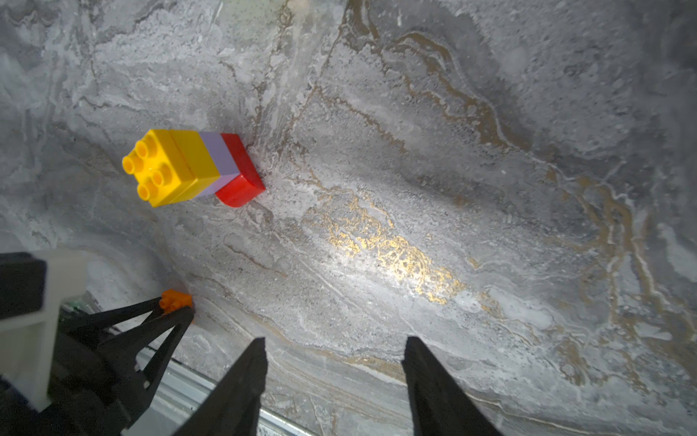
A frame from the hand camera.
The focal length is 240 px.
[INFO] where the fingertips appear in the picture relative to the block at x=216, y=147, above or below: below
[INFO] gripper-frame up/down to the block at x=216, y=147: 5.1 cm up
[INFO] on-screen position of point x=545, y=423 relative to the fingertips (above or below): below
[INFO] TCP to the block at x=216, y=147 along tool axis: 10.5 cm
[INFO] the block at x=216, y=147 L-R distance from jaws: 8.5 cm to the left
